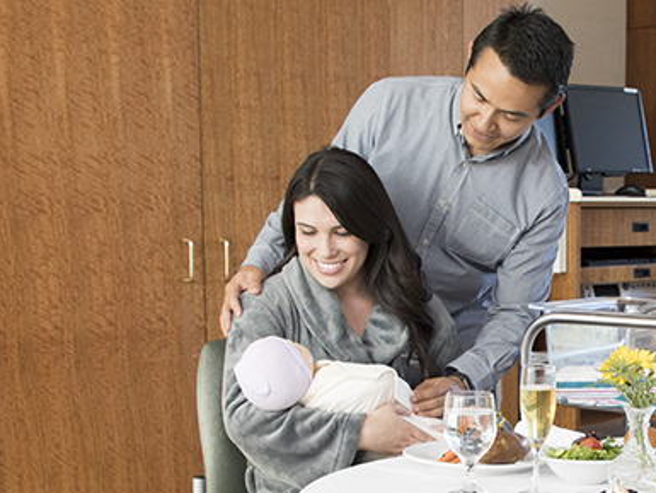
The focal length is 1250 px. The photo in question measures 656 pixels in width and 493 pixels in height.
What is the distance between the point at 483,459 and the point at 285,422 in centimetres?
35

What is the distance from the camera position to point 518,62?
1.94 m

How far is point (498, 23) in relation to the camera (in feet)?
6.47

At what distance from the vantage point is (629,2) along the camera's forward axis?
15.1 ft

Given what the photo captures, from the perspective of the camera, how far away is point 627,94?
163 inches

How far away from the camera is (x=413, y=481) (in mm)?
1703

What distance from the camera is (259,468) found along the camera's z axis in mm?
2013

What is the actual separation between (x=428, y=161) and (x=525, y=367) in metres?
0.63

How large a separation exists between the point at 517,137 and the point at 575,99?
1.98 metres

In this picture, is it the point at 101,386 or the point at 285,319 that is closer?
the point at 285,319

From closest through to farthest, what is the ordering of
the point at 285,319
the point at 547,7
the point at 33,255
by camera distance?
1. the point at 285,319
2. the point at 33,255
3. the point at 547,7

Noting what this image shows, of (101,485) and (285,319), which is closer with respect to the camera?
(285,319)

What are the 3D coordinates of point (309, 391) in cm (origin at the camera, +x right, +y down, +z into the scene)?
(-2, 22, 196)

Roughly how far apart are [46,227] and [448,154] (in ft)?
3.48

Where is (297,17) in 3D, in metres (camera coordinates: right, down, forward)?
(-0.07, -0.55, 3.10)

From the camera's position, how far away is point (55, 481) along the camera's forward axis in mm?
2968

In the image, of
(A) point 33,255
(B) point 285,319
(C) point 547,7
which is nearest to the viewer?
(B) point 285,319

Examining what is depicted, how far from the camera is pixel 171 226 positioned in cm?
303

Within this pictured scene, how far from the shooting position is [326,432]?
194 centimetres

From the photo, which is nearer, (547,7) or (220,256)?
(220,256)

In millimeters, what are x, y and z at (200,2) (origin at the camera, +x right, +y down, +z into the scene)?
(-279, -554, 2972)

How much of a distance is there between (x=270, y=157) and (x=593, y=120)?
1.38 metres

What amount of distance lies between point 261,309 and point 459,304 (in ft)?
1.34
